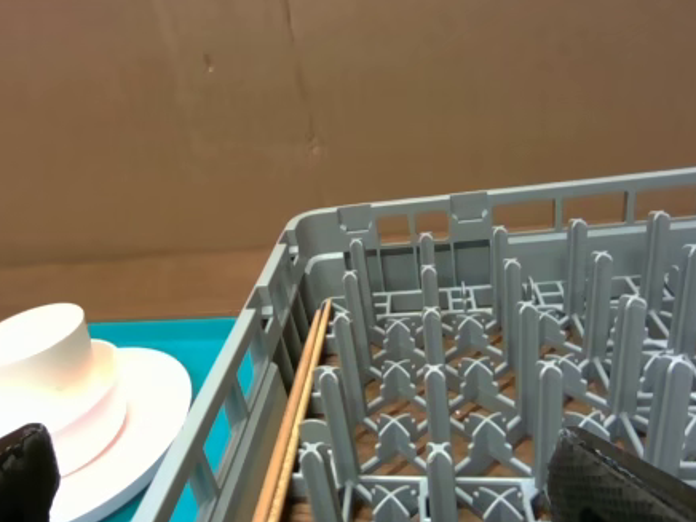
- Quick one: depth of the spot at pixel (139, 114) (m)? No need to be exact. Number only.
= 0.62
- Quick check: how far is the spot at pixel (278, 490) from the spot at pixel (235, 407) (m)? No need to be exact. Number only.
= 0.05
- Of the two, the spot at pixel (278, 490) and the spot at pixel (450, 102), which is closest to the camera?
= spot at pixel (278, 490)
